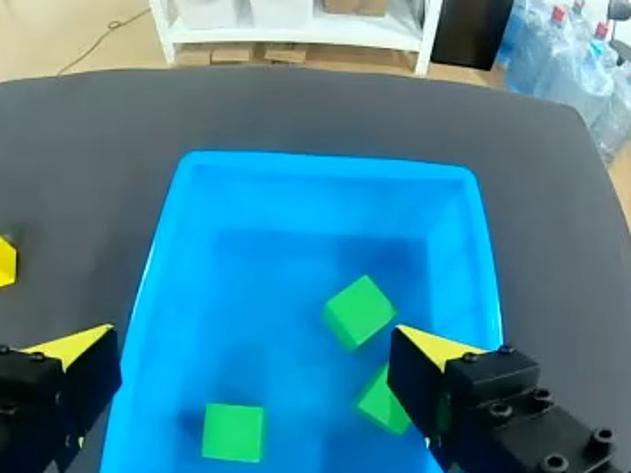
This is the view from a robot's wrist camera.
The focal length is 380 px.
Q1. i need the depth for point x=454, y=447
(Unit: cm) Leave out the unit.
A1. 7.6

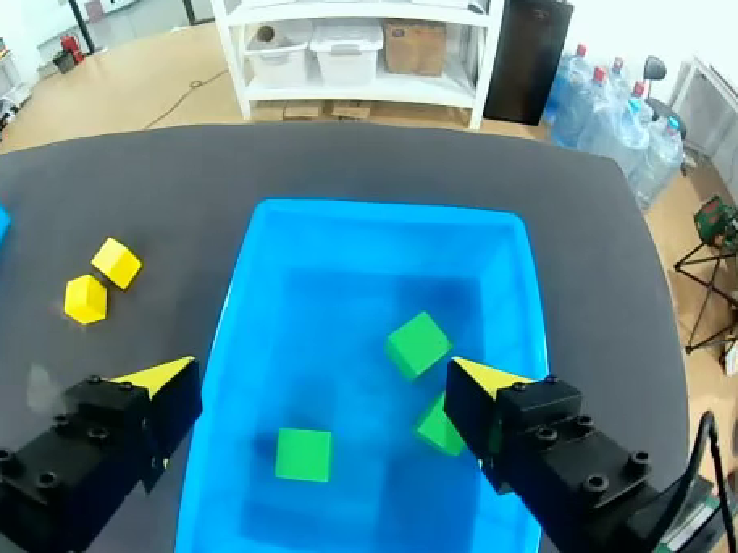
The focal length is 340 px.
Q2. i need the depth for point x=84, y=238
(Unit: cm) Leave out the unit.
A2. 27.6

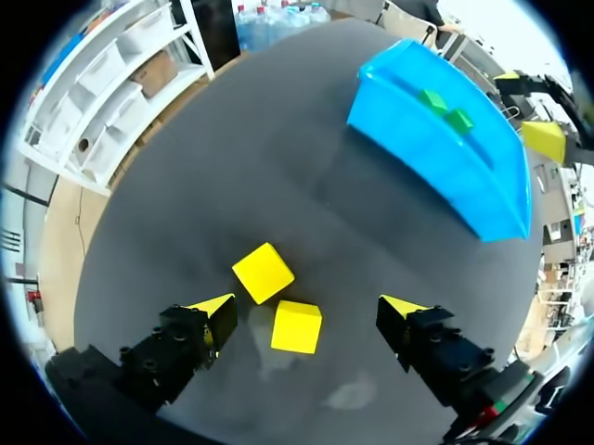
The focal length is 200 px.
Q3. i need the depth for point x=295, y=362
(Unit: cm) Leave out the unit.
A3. 13.9

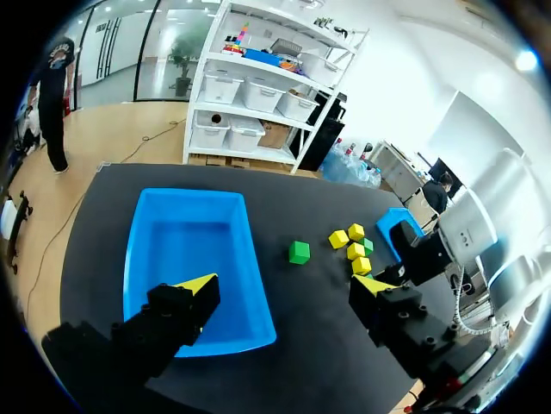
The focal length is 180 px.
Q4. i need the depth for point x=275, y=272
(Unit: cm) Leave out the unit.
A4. 30.0

